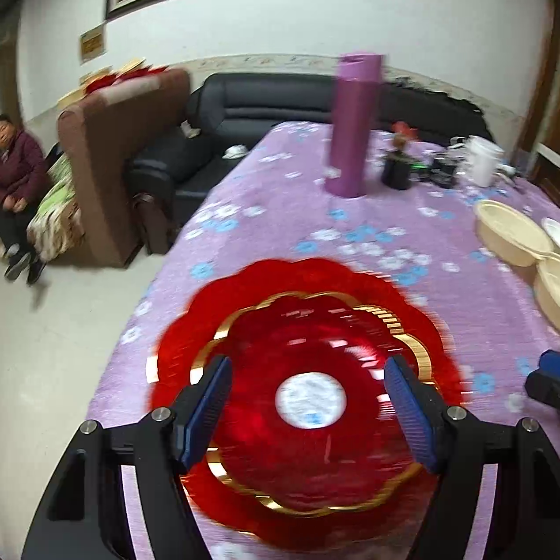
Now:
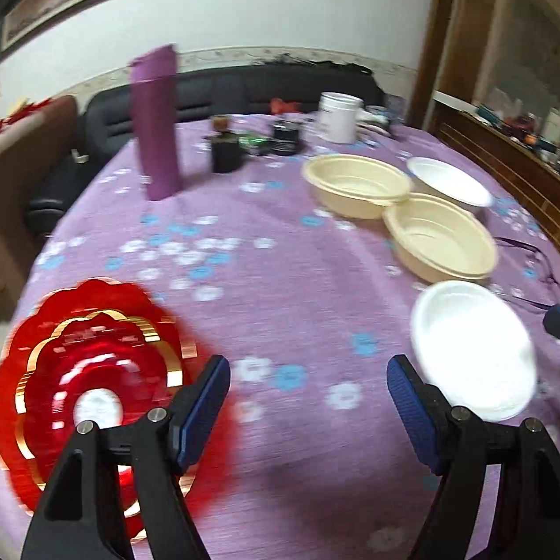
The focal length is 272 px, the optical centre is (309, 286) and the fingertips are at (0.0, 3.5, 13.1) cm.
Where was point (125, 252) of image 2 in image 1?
[318, 238]
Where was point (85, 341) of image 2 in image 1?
[301, 319]
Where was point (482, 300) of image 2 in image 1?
out of view
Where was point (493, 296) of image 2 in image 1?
out of view
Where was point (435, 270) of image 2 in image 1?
out of view
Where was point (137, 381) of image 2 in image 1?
[367, 370]
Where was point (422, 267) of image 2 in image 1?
[558, 315]
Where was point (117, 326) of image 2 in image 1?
[346, 312]
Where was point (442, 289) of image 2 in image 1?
out of view
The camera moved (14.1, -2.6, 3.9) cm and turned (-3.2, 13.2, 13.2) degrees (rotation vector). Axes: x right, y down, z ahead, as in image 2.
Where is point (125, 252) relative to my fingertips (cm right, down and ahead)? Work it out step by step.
In image 1: (318, 238)
Lens distortion: too large to triangulate
Depth by eye ≈ 26.4 cm
Right of the camera ≈ -21.5 cm
Down from the camera ≈ -4.0 cm
Offset = (right, down, depth) - fingertips = (-21.5, -4.0, 26.4) - (0.0, 3.5, 13.1) = (-21.5, -7.5, 13.3) cm
Between the fingers? no
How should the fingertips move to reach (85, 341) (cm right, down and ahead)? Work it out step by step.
In image 1: (301, 319)
Lens distortion: too large to triangulate
Depth by eye ≈ 16.8 cm
Right of the camera ≈ -18.9 cm
Down from the camera ≈ 4.7 cm
Offset = (right, down, depth) - fingertips = (-18.9, 4.7, 16.8) - (0.0, 3.5, 13.1) = (-18.9, 1.2, 3.7) cm
Between the fingers? no
